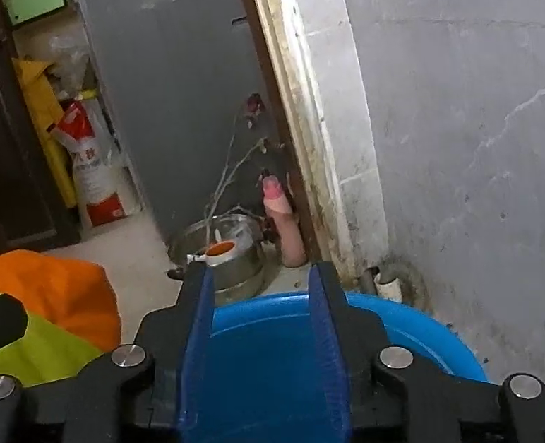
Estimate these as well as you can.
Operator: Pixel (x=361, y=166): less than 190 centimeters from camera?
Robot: yes
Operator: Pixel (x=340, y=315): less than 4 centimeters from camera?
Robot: no
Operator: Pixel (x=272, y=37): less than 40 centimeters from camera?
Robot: no
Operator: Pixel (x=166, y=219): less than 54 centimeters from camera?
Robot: no
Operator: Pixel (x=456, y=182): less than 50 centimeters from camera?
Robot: no
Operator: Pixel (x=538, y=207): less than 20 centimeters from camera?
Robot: no
